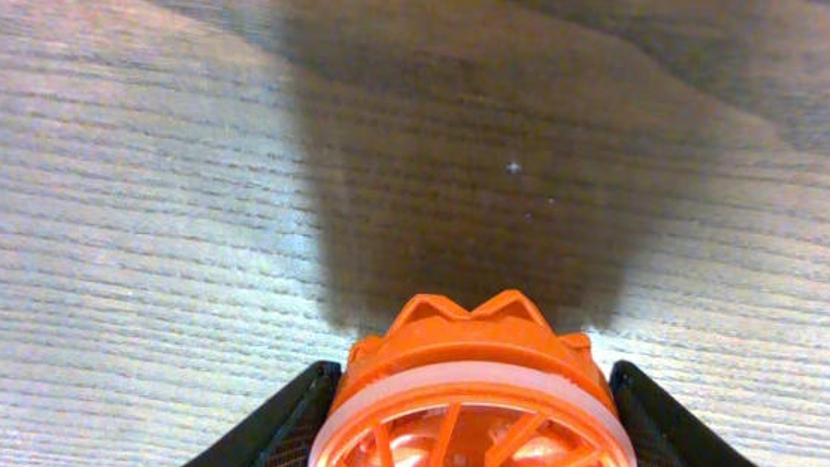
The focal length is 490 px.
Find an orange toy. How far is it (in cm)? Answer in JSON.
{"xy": [472, 405], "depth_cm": 7.2}
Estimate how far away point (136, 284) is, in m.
0.103
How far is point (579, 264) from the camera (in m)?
0.101
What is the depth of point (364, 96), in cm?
8.6
